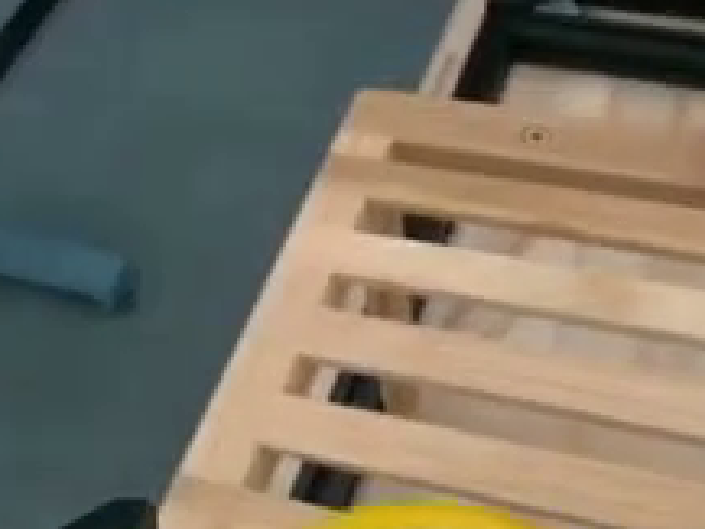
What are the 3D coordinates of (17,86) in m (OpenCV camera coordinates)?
(-0.680, -0.358, 2.191)

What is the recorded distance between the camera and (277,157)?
6.390 ft

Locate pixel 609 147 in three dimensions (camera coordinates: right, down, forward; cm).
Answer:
(7.4, -3.3, 30.8)

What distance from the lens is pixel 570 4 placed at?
0.59m

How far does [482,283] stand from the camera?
0.28 meters

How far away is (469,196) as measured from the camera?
30.0cm

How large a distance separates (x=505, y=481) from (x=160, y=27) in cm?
215.6

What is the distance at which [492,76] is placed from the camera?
0.57 meters

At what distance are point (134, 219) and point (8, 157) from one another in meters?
0.34

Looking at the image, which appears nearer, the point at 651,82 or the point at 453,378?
the point at 453,378

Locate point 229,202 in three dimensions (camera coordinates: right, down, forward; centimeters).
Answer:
(-21.7, -10.5, 188.1)

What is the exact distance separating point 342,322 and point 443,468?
0.183 feet

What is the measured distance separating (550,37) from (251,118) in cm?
149.1

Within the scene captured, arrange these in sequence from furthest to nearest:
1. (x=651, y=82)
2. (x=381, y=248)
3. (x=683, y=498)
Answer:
1. (x=651, y=82)
2. (x=381, y=248)
3. (x=683, y=498)

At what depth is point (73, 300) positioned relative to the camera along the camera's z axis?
176.4 centimetres

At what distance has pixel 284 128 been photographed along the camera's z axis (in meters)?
2.00

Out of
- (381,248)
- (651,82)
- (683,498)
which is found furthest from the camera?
(651,82)

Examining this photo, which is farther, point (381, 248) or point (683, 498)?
point (381, 248)

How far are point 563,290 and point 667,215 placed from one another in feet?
0.13

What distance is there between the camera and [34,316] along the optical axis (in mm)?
1752

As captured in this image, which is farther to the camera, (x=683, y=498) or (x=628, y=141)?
(x=628, y=141)

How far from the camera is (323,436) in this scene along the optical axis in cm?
25.1

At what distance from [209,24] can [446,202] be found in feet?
6.70
